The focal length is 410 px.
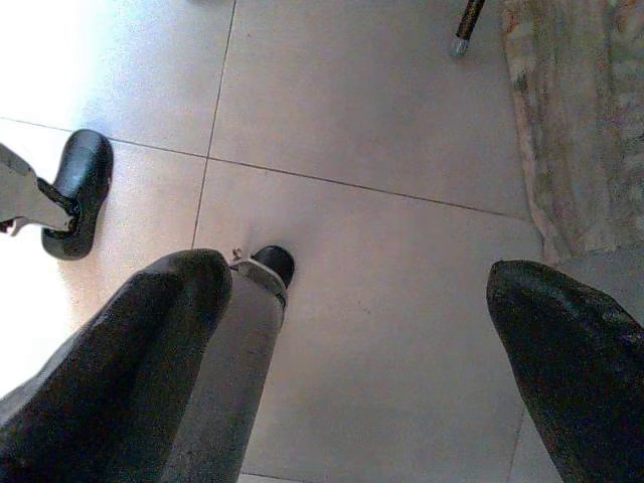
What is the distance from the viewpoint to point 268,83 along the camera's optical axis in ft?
1.89

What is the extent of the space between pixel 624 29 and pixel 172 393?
0.77m

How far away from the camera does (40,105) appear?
56.9 centimetres

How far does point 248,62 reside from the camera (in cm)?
57.3

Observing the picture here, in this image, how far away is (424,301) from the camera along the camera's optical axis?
0.61 metres

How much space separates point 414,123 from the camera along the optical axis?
59.0 centimetres

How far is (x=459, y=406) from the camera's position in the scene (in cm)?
62.4

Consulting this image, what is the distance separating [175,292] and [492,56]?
0.64 m

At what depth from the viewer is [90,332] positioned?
6.3cm

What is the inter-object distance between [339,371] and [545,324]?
0.57 m

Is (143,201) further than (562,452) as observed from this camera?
Yes

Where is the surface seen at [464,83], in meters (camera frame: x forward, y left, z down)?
(0.589, -0.206, -0.223)

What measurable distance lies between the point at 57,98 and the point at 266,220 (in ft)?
1.11

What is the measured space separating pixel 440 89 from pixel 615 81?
255 millimetres

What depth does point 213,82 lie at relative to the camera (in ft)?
1.88

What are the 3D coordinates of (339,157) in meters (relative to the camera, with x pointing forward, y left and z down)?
(0.589, -0.025, -0.115)

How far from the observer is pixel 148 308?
0.223 ft

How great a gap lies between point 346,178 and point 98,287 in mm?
392

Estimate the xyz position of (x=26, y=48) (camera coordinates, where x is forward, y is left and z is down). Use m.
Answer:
(0.564, 0.409, -0.261)

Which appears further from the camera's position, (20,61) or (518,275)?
(20,61)
